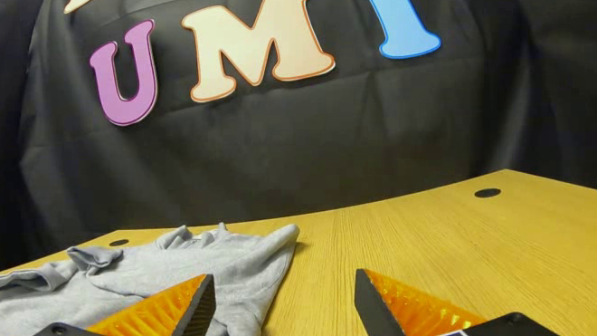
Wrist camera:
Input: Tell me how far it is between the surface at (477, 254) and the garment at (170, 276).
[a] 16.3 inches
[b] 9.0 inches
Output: a
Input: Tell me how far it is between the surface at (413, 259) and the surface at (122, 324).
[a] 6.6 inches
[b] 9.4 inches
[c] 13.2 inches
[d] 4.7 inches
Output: c
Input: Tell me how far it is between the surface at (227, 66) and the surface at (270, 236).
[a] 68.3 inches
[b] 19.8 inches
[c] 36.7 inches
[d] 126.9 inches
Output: b
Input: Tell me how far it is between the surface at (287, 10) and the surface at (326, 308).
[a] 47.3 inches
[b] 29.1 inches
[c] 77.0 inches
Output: b
